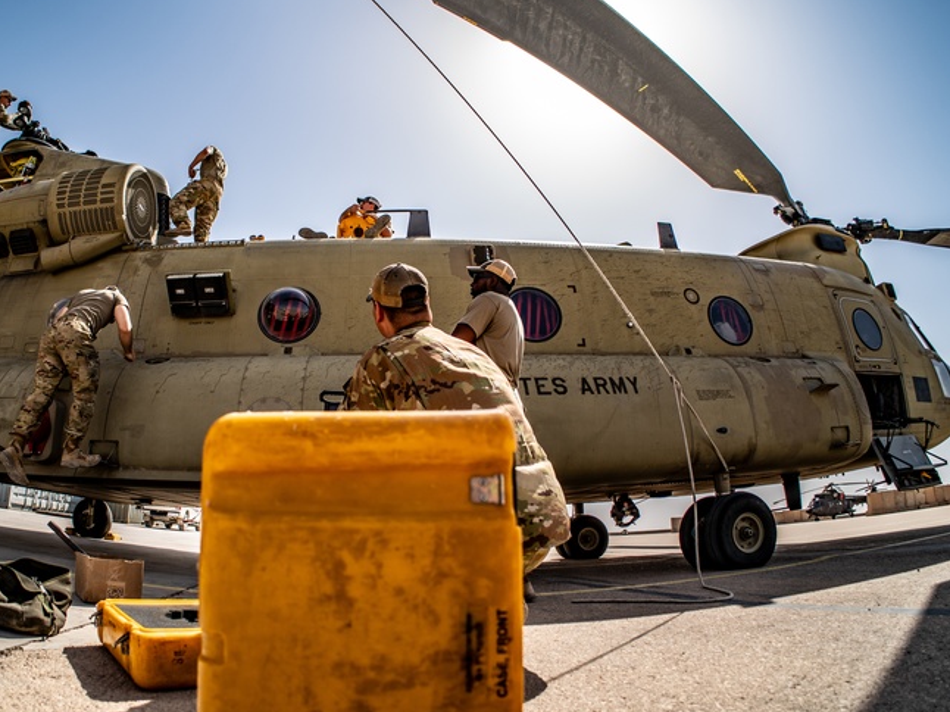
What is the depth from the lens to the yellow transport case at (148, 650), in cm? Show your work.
Edges: (96, 632), (201, 632)
Real span across the view ≈ 34.5 cm
Apparent span = 201 − 96 = 105 px
Focal length ≈ 580 px
Distance from the camera = focal length × real span ÷ apparent span = 580 × 34.5 ÷ 105 = 190.6 cm
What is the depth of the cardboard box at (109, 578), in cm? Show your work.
Edges: (74, 578), (143, 578)
Real span across the view ≈ 37.4 cm
Apparent span = 143 − 74 = 69 px
Distance from the camera = focal length × real span ÷ apparent span = 580 × 37.4 ÷ 69 = 314.4 cm
